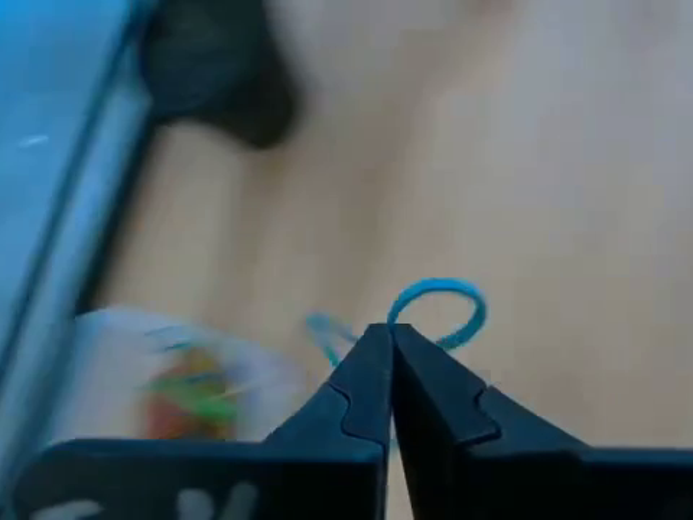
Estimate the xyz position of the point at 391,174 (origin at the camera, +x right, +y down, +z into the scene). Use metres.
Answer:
(0.032, -0.061, 0.335)

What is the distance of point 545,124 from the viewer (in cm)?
30.9

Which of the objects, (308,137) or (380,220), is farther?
(308,137)

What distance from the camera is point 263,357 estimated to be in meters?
0.333

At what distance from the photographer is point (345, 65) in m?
0.368

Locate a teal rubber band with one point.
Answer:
(443, 306)

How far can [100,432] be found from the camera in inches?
14.20

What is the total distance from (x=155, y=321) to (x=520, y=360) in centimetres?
27.2

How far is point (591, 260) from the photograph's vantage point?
0.925 ft

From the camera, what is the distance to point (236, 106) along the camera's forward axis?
0.321 meters

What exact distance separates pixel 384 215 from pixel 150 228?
0.663 ft

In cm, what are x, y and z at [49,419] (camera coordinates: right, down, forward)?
(-25.0, 13.4, 38.1)

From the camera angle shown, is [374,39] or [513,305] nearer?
[513,305]

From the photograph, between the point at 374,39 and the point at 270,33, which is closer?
the point at 270,33

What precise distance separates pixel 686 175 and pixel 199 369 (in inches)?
13.47

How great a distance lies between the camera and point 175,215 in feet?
1.269

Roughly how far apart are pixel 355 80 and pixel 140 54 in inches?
6.13

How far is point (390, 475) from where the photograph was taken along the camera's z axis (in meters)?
0.288
